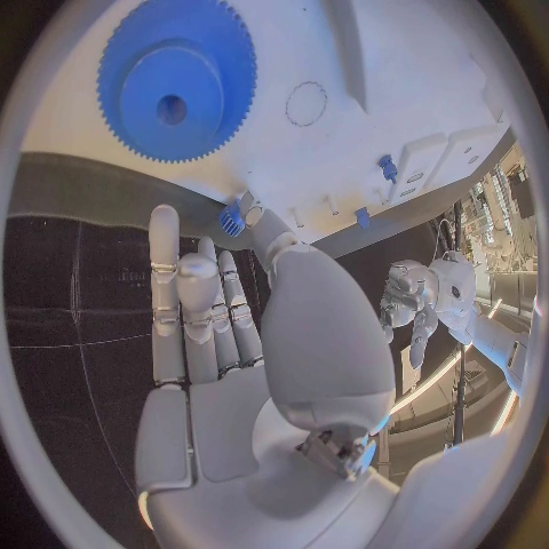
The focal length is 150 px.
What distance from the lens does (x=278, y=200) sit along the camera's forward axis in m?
0.149

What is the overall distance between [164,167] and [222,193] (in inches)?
2.00

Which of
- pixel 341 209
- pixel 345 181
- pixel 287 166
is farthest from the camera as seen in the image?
pixel 341 209

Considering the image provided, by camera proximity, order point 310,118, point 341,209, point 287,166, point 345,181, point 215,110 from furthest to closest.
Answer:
point 341,209, point 345,181, point 287,166, point 310,118, point 215,110

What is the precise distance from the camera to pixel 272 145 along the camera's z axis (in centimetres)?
8.6

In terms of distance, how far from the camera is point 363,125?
0.075 metres

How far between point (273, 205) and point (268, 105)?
0.312 feet

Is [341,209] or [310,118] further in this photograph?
[341,209]

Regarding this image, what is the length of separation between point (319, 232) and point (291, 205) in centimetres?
13.3

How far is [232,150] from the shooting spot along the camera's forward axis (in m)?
0.082

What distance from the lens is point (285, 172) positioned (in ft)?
0.368

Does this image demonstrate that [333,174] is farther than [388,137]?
Yes

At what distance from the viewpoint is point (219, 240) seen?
202 mm

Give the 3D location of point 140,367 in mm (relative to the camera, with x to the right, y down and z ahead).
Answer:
(-448, 261, 384)

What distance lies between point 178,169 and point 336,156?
0.117m

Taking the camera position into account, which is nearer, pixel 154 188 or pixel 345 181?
pixel 154 188

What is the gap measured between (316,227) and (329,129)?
0.170m

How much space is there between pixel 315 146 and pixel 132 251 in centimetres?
61.9

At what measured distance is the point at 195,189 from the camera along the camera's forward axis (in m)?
0.101

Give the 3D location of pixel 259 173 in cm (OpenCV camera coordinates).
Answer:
(-0.7, -6.1, 10.7)

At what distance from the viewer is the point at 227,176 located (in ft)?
0.332

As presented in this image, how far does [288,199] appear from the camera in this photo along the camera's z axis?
0.152 meters

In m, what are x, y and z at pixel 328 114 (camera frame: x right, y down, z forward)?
(0.036, -0.076, 0.069)
